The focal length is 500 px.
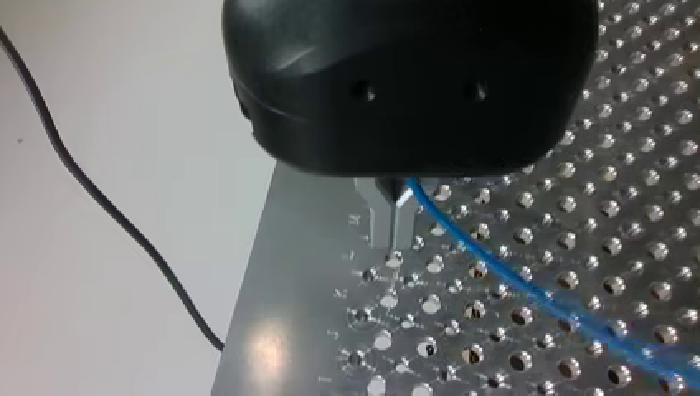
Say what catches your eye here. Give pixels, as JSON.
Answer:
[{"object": "dark wire", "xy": [101, 198]}, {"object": "blue cable", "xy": [514, 274]}]

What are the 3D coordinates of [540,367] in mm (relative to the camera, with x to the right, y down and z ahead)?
(80, 66, 217)

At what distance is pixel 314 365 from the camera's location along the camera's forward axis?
227 mm

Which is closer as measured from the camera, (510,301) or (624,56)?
(510,301)

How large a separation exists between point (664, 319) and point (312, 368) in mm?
156

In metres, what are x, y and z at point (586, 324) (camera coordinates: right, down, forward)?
(0.102, 0.049, 0.223)

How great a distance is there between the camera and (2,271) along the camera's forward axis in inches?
12.52

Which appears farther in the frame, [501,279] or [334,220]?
[334,220]

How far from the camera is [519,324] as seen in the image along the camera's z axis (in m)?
0.227

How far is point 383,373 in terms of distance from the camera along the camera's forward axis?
8.76 inches

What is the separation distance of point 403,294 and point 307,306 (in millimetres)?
46

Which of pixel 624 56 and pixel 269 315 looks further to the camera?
pixel 624 56

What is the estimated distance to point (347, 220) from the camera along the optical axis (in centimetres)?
25.8

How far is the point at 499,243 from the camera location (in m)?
0.244

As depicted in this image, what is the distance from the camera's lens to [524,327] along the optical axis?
0.225 meters

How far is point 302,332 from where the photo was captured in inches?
9.22

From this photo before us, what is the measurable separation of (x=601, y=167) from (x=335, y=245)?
14.1 cm

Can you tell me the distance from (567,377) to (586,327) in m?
0.024
